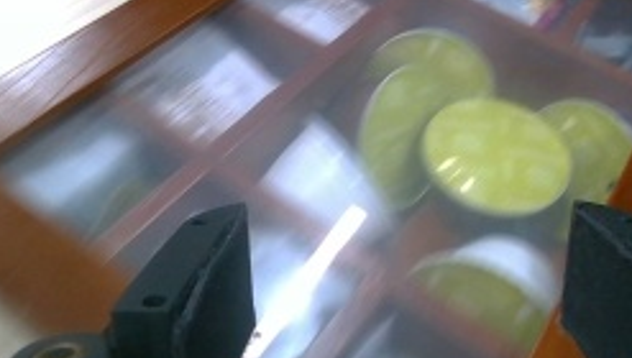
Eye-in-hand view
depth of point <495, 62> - 21.9 centimeters
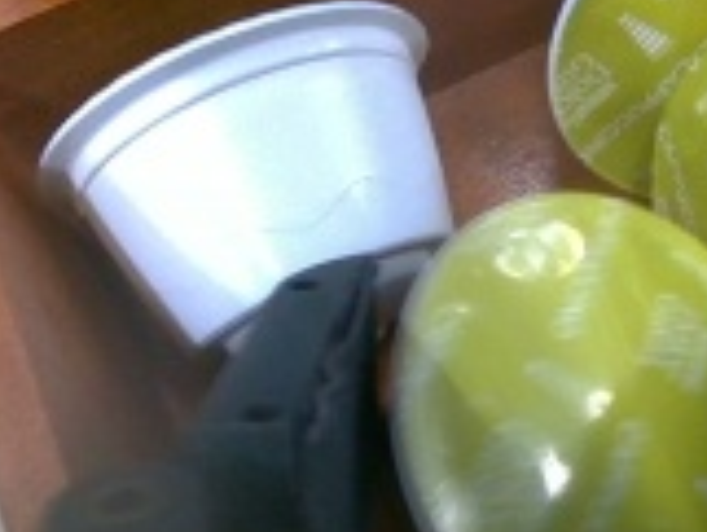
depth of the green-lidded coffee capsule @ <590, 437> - 8.1 centimeters
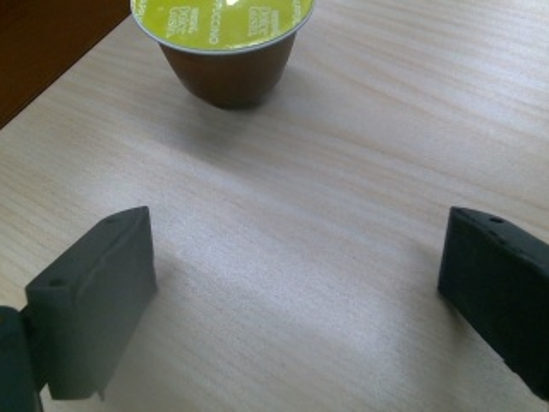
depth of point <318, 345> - 9.8 centimeters
